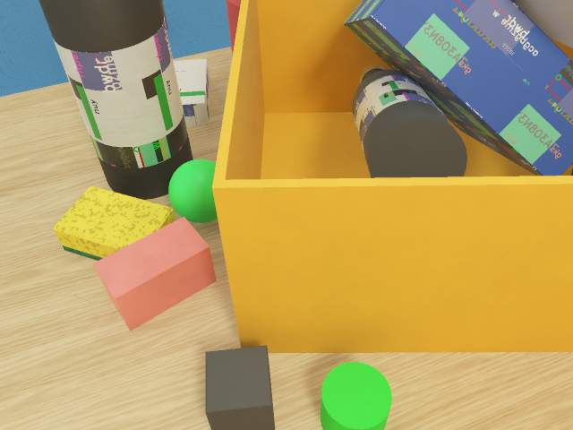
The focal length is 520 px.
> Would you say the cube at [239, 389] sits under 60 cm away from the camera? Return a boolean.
True
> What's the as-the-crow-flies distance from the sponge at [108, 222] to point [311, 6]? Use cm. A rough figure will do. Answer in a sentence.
From the sponge at [108, 222] to point [311, 6] it is 27 cm.
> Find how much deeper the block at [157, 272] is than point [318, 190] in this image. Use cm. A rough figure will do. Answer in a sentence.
Along the depth axis, the block at [157, 272] lies beyond point [318, 190] by 12 cm.
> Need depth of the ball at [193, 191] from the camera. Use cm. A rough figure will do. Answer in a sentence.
The z-distance from the camera to the ball at [193, 191] is 44 cm.
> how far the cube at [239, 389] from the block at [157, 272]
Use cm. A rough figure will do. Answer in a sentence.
The direct distance between the cube at [239, 389] and the block at [157, 272] works out to 11 cm.
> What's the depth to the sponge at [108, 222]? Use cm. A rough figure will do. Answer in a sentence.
The camera's distance to the sponge at [108, 222] comes out to 44 cm.
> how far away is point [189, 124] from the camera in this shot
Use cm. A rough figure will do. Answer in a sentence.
Point [189, 124] has a depth from the camera of 58 cm.
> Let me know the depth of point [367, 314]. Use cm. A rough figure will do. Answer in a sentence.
Relative to the camera, point [367, 314] sits at a depth of 35 cm.
